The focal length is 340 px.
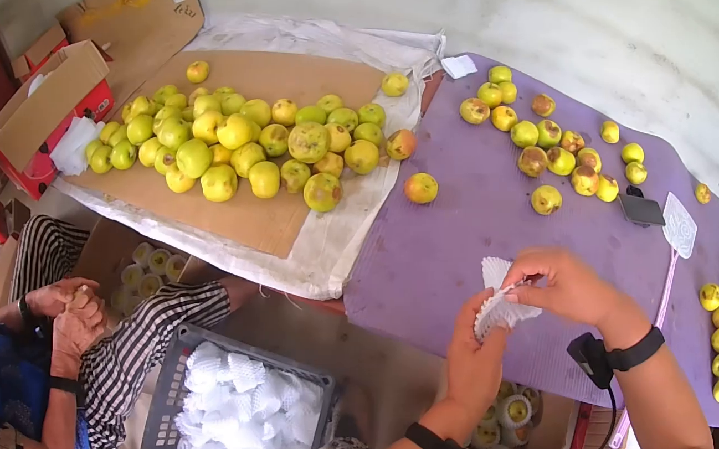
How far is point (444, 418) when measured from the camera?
12.04 inches

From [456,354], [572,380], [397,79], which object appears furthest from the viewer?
[397,79]

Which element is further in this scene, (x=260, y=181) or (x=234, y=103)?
(x=234, y=103)

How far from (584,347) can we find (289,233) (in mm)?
473

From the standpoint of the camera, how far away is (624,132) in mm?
772

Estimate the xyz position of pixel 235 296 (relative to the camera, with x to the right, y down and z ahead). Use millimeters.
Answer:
(-292, 160, 742)

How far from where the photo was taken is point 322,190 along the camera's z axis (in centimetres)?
56.8

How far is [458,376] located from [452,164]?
424 mm

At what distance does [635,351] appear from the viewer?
23.6cm

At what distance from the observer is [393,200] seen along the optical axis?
0.595 metres

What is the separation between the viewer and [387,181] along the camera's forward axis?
623 millimetres

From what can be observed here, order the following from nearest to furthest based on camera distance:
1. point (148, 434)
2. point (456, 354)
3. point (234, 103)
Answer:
point (456, 354)
point (148, 434)
point (234, 103)

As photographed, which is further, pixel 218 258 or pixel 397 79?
pixel 397 79

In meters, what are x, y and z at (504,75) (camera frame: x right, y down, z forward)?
(0.368, -0.411, 0.786)

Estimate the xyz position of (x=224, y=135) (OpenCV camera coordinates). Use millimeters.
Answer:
(-243, -163, 563)

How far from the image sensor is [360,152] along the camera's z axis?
60.2 cm

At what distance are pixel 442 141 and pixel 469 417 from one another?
53.7cm

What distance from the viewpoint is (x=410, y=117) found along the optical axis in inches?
28.71

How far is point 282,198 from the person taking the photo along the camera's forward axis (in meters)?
0.604

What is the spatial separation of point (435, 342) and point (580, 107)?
0.803m

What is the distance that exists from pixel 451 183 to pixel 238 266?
403mm

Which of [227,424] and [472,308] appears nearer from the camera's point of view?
[472,308]

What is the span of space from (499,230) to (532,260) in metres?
0.268
